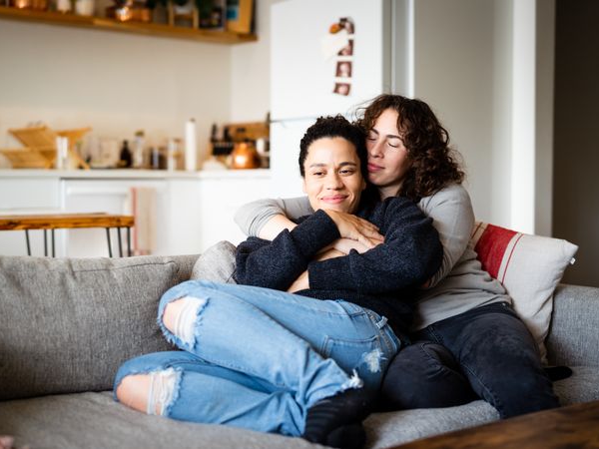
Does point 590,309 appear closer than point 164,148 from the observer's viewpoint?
Yes

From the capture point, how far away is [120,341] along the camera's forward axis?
2004 mm

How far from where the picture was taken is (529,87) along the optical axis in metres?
4.42

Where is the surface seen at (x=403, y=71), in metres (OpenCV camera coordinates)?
(0.57, -0.84, 4.28)

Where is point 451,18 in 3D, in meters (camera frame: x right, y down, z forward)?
(0.85, -1.15, 4.36)

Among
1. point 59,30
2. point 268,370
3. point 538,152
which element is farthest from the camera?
point 59,30

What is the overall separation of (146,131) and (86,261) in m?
3.99

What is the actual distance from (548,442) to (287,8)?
3864 mm

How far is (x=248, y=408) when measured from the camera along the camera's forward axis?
168cm

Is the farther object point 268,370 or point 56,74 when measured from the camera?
point 56,74

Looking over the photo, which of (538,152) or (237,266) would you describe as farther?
(538,152)

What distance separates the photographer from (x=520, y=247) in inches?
96.9

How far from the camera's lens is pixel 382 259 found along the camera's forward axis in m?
1.96

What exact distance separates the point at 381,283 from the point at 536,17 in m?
2.92

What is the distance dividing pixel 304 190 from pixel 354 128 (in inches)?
9.4

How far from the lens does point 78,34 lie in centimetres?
559

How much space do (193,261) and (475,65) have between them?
2.73 meters

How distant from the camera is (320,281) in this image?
1.99 meters

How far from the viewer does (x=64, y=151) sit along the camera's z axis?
520 cm

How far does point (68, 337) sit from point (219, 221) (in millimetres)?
3619

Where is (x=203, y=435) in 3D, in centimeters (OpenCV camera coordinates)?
(-20, 43, 158)

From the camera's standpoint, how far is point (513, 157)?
14.9 ft

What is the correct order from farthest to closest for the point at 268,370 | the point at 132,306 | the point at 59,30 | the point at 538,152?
the point at 59,30 > the point at 538,152 > the point at 132,306 > the point at 268,370
